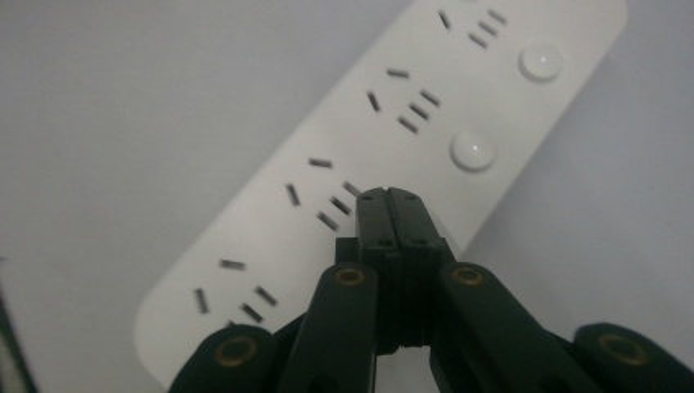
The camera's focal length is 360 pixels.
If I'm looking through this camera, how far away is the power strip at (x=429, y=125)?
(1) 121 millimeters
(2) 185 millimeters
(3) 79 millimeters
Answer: (1) 121 millimeters
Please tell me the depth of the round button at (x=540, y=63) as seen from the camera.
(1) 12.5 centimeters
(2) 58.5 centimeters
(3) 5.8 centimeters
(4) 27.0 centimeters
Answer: (1) 12.5 centimeters
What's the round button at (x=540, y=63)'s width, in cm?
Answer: 1.5 centimeters
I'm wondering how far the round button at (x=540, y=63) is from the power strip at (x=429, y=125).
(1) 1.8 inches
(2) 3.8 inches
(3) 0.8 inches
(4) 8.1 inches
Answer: (1) 1.8 inches
